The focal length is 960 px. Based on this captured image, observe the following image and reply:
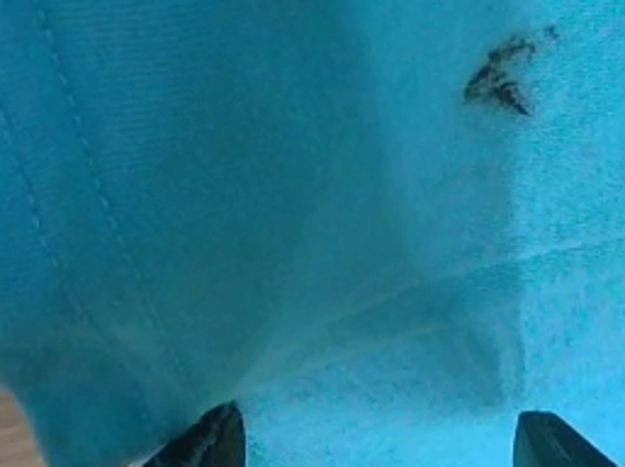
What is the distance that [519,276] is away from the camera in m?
0.137

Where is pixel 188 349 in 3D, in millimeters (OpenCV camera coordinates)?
(-17, 16, 136)

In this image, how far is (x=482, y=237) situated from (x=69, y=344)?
0.059 metres

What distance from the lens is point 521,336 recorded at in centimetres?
14.6

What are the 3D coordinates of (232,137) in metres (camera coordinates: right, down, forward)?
(-0.009, -0.011, 0.116)

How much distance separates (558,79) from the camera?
0.378 feet

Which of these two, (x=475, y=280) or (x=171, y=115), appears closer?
(x=171, y=115)

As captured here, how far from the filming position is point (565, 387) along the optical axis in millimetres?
156

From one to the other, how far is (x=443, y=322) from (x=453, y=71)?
0.143 ft

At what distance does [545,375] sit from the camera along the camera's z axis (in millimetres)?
154

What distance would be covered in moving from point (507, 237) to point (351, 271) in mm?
22

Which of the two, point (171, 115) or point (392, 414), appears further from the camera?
point (392, 414)

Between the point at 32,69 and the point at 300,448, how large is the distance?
0.080 metres

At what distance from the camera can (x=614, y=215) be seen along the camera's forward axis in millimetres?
131

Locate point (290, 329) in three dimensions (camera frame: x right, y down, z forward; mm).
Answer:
(-3, 14, 138)

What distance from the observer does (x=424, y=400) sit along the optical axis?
0.154 m

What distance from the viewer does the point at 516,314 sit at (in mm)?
143

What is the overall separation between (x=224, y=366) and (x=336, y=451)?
0.105 ft

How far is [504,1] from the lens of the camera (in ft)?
0.353

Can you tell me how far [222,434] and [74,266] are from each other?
0.096 feet
